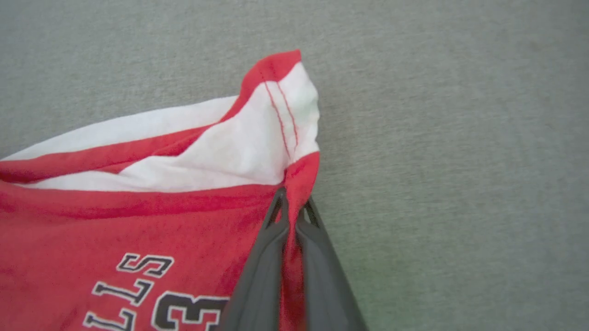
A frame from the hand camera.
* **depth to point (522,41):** 5.6 in.
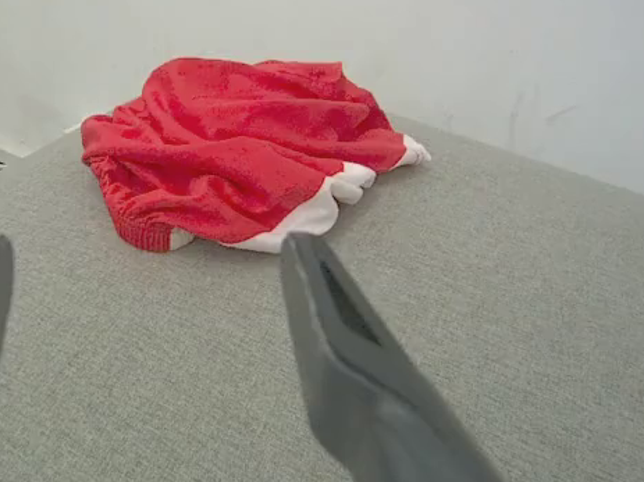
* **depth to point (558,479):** 11.6 in.
